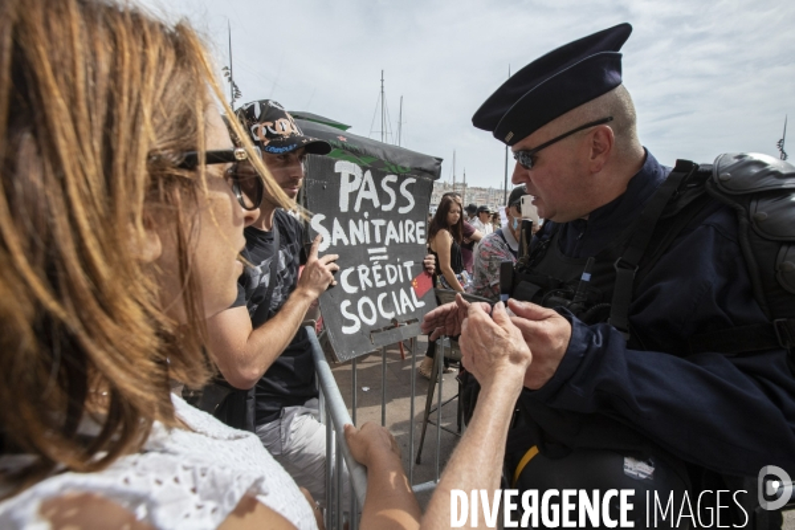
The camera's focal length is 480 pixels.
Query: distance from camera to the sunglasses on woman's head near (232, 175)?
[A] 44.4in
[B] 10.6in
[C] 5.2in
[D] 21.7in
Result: [D] 21.7in
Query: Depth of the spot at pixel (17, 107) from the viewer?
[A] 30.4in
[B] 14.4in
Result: [B] 14.4in
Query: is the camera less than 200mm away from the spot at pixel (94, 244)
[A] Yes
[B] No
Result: [B] No
